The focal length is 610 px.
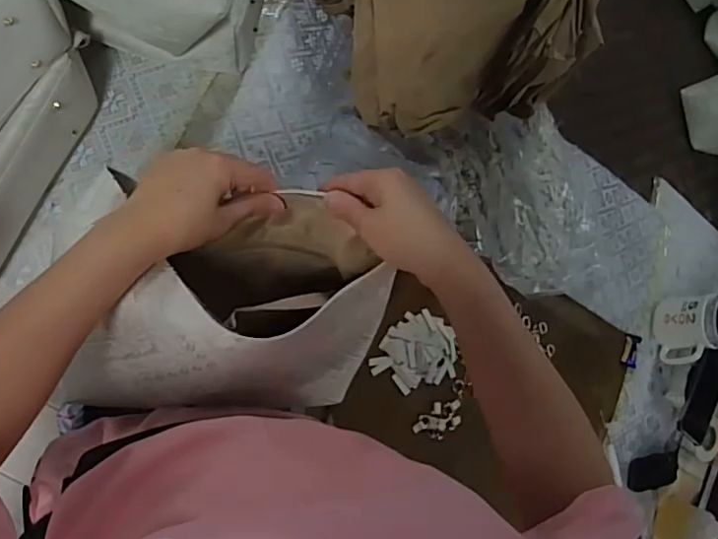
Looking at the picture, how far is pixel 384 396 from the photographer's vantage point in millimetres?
707

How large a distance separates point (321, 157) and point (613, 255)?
1.676 ft

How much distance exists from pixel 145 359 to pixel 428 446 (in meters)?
0.40

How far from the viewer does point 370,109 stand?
26.06 inches

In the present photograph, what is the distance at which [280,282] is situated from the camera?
0.56 metres

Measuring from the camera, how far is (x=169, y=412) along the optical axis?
523 mm

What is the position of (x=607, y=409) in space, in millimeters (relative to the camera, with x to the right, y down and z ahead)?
(382, 198, 839)

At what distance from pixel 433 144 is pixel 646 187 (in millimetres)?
458

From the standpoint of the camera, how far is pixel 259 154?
687mm

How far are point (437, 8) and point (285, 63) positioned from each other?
0.22 metres

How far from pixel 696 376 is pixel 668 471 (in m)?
0.16

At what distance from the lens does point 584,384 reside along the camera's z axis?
32.48 inches

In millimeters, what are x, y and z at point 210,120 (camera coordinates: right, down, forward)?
(-165, -172, 670)

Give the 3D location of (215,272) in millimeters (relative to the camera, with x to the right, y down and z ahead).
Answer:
(-127, 3, 531)

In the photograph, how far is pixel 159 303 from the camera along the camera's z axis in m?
0.42

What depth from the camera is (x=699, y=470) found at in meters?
0.94

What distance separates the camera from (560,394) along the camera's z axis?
0.42 metres

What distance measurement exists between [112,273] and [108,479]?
15.0 cm
